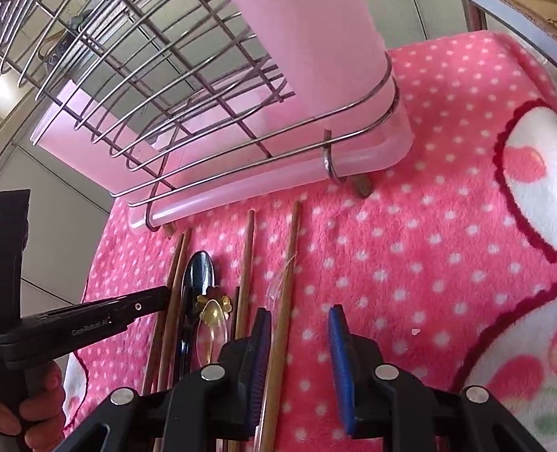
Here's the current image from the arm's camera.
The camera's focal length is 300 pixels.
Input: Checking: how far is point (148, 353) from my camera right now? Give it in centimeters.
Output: 21.9
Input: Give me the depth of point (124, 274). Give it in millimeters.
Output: 297
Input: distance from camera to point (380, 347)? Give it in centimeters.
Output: 13.8
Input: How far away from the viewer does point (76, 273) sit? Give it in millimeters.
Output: 798
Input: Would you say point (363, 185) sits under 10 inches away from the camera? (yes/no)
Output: yes
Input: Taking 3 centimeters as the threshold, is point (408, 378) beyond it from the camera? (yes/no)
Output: yes
